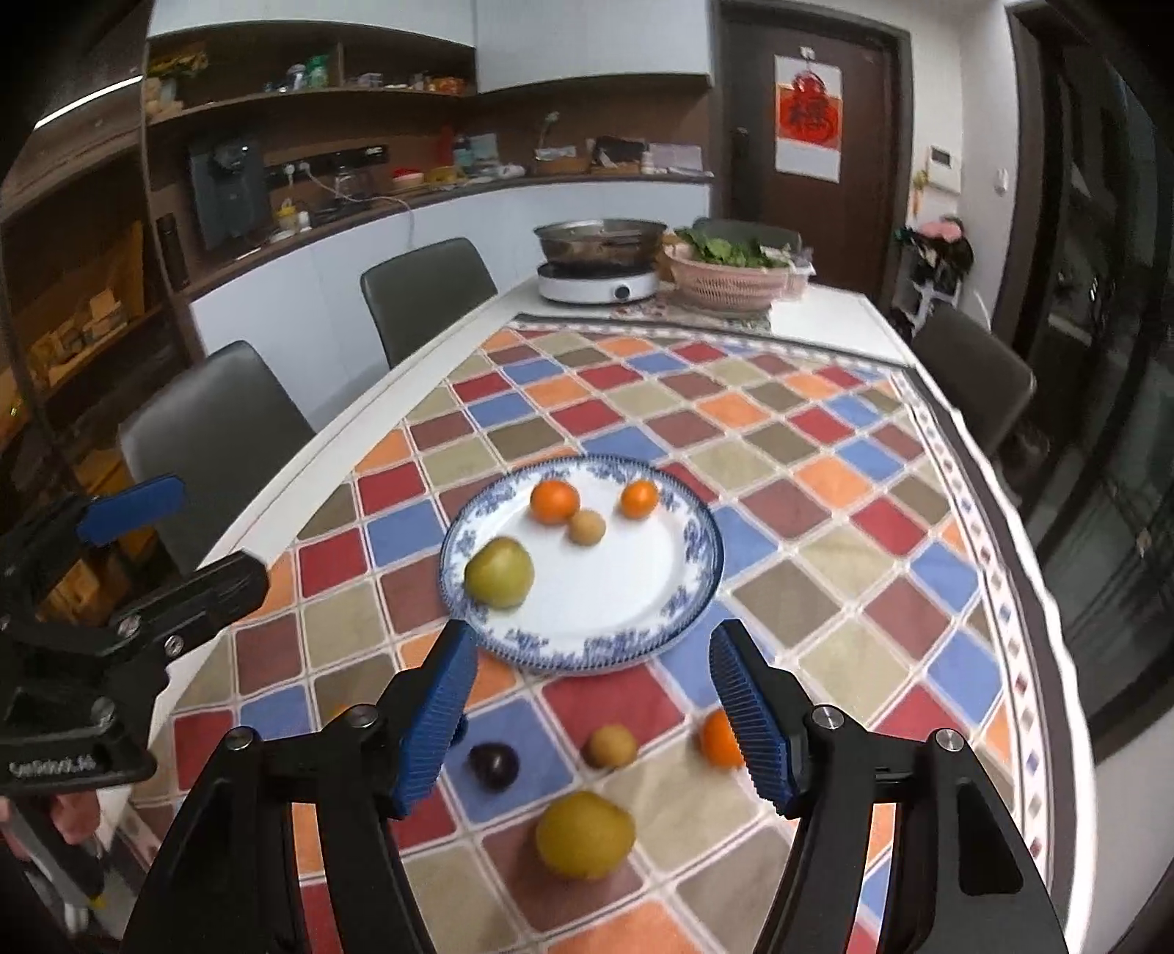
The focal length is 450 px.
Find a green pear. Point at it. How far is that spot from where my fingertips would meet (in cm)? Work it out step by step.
Where the fingertips would meet: pixel (597, 630), depth: about 12.9 cm
Green pear: pixel (500, 573), depth: about 29.1 cm
Forward = object depth - fingertip depth = 29.1 - 12.9 = 16.2 cm
Right of the fingertips: about -6.3 cm
Down from the fingertips: about 0.8 cm
Distance = sqrt(forward^2 + right^2 + down^2) = sqrt(16.2^2 + (-6.3)^2 + 0.8^2) = 17.4 cm
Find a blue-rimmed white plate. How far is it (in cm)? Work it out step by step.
Position in the image: (705, 580)
Edge pixels: (439, 583), (722, 546)
Size in the image = sqrt((722 - 439)^2 + (583 - 546)^2) = 285 px
Physical size: about 21.5 cm
Distance = focal length * physical size / size in the image = 450 * 21.5 / 285 = 33.9 cm
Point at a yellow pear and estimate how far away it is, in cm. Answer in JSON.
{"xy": [585, 835], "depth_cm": 16.8}
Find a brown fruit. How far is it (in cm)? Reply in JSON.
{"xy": [610, 745], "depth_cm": 22.1}
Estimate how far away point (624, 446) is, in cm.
45.6
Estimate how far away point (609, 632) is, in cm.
29.3
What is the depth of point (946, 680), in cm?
24.0
